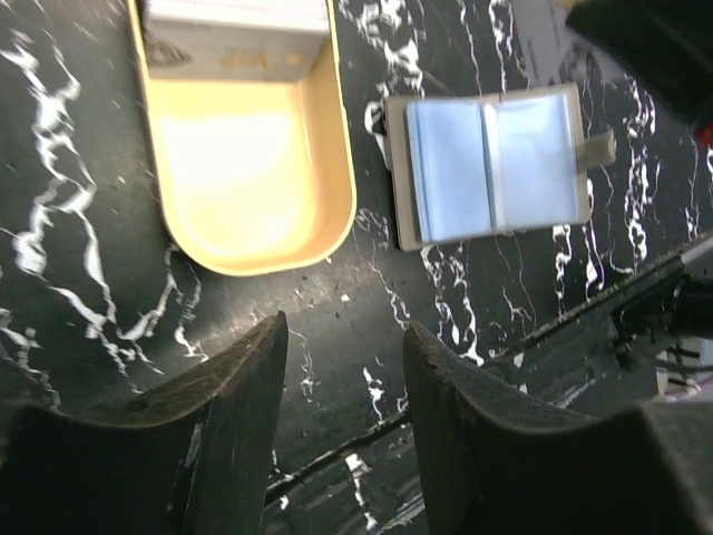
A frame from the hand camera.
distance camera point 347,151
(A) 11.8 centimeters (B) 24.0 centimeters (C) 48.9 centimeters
(B)

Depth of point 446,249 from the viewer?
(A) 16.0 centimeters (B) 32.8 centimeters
(B)

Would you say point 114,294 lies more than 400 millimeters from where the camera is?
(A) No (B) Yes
(A)

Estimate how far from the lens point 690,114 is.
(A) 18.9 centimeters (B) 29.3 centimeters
(A)

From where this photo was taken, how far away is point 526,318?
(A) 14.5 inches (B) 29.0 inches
(A)

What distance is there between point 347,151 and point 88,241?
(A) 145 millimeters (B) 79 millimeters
(A)

